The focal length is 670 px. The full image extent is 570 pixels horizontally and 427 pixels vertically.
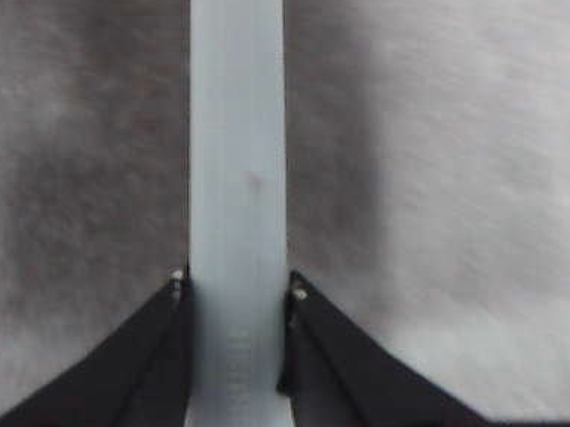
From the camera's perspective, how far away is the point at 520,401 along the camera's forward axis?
18.4 cm

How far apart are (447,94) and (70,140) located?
4.01 inches

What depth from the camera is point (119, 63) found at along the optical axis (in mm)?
167

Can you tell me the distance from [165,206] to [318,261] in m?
0.04

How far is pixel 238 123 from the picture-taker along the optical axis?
11.9 centimetres

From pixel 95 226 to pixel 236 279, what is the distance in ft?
0.19

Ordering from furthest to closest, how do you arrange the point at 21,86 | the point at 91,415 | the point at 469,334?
1. the point at 469,334
2. the point at 21,86
3. the point at 91,415

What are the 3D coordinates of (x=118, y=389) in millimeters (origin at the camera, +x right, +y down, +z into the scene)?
(-22, 23, 88)

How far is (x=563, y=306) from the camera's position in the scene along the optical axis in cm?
18.9

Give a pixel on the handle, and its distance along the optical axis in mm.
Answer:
[238,144], 119 mm

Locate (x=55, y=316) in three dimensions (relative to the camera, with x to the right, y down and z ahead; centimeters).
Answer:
(-5.4, 2.4, 15.8)

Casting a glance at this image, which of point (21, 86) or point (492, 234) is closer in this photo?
point (21, 86)

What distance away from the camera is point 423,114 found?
0.18 meters

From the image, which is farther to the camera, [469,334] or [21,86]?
[469,334]

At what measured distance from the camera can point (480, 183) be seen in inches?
7.37

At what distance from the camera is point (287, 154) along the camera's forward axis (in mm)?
175

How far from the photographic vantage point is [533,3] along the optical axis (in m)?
0.20
